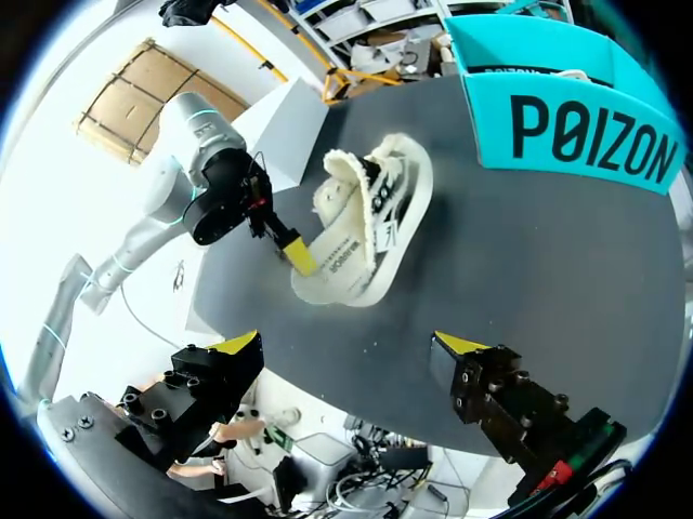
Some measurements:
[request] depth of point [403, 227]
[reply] approx. 281 mm
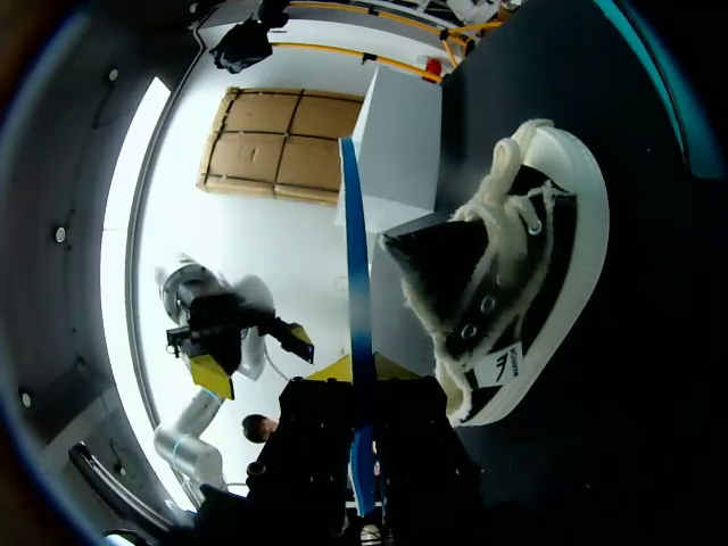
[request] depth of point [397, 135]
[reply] approx. 363 mm
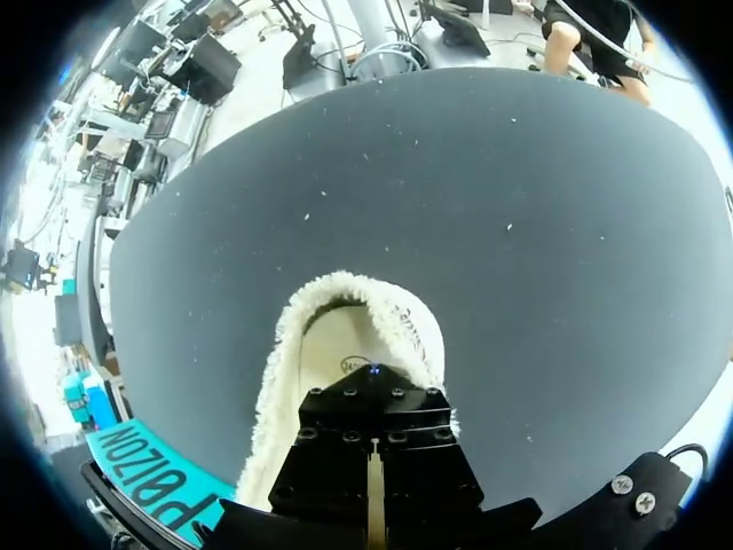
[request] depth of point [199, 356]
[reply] approx. 159 mm
